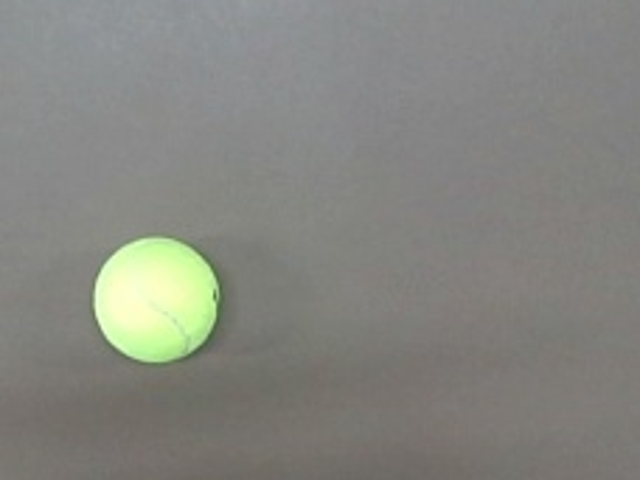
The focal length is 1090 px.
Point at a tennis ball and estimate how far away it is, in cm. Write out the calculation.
Location: (158, 287)
Opposite edges: (94, 298), (217, 298)
Size in the image = 217 - 94 = 123 px
Actual size ≈ 6.3 cm
Depth = focal length · actual size / size in the image = 1090 · 6.3 / 123 = 55.8 cm
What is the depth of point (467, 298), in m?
0.603
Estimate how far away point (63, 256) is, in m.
0.597
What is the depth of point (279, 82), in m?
0.582
